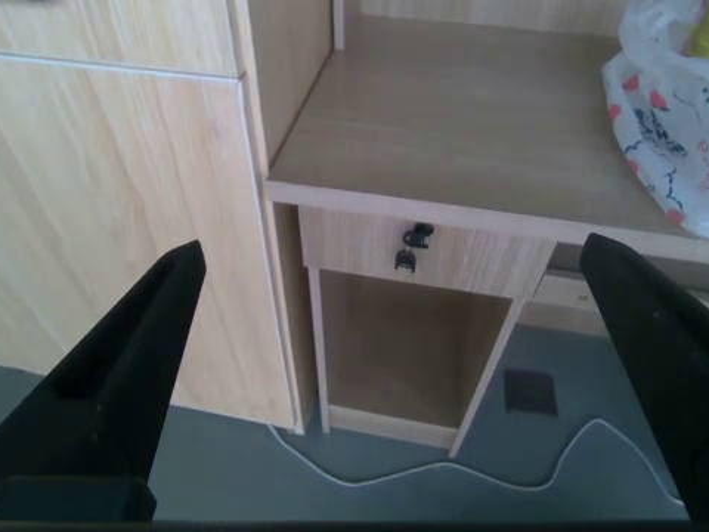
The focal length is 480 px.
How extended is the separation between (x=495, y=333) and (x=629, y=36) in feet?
1.304

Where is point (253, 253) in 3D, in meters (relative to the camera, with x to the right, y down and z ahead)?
(-0.123, -0.014, 0.584)

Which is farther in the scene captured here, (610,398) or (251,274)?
(610,398)

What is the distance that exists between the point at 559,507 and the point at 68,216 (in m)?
0.972

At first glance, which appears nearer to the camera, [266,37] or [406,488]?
[266,37]

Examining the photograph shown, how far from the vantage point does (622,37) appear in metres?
0.556

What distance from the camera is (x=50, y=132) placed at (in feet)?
1.639

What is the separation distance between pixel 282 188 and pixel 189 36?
164mm

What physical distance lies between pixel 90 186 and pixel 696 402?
59.8 centimetres

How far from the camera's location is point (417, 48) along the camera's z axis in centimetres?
69.9

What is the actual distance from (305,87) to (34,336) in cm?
65.6

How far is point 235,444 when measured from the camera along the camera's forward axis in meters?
0.976

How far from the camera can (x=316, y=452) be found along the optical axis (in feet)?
3.187

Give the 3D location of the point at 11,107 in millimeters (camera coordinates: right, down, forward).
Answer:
(-351, -162, 485)

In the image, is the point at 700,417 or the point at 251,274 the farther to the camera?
the point at 251,274

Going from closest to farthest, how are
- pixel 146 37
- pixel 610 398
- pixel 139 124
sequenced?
1. pixel 146 37
2. pixel 139 124
3. pixel 610 398

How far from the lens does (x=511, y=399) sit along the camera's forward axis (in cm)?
105.3

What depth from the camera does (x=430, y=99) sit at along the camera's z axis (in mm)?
613

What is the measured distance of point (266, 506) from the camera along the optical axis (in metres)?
0.906

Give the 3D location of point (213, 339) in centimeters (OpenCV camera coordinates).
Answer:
(-21.7, 11.3, 73.5)

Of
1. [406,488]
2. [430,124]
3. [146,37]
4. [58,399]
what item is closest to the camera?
[58,399]

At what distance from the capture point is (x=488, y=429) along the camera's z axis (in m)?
1.012

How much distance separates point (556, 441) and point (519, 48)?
2.503 feet
